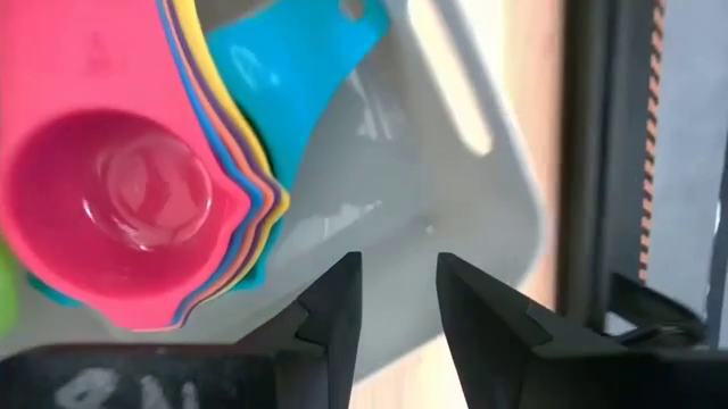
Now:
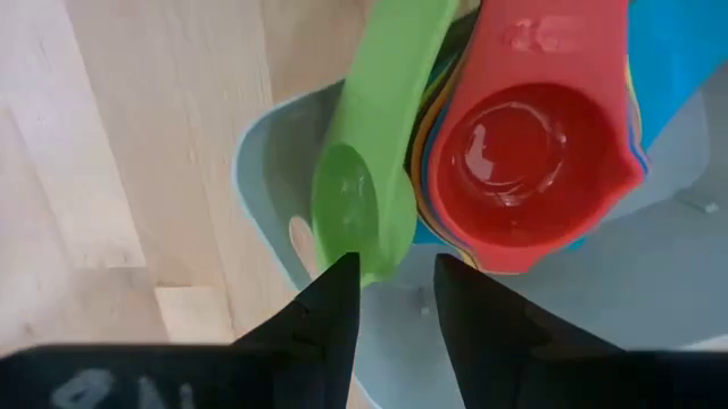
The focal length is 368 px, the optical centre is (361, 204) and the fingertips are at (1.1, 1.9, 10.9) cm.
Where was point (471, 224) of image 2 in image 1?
[78, 275]
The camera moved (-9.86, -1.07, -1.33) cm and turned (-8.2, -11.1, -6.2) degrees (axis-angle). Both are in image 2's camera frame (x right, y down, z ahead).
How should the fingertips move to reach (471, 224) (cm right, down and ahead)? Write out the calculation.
Same point in image 1: (78, 275)
Lens distortion: small
Without the rotation = (78, 275) rotated by (8.2, 11.1, 6.2) degrees = (178, 193)
Shift in x = 178 − 471 = -293 px
Pixels from centre = 178 − 361 = -183 px
Depth = (focal length × move right − pixels from centre × move ahead) ÷ shift = (368 × (-9.86) − (-183) × (-1.33)) ÷ (-293) = (-3628.48 − 243.39) ÷ (-293) = -3871.87 ÷ (-293) = 13.2 cm
Right of the camera = (x − centre x) × depth ÷ focal length = (471 − 361) × 13.2 ÷ 368 = 3.9 cm
Down from the camera = (y − centre y) × depth ÷ focal length = (224 − 204) × 13.2 ÷ 368 = 0.7 cm
From the fingertips = (right, down, depth) − fingertips = (3.9, 0.7, 13.2) − (1.1, 1.9, 10.9) = (2.8, -1.2, 2.3) cm
Is that point where the fingertips would close? no
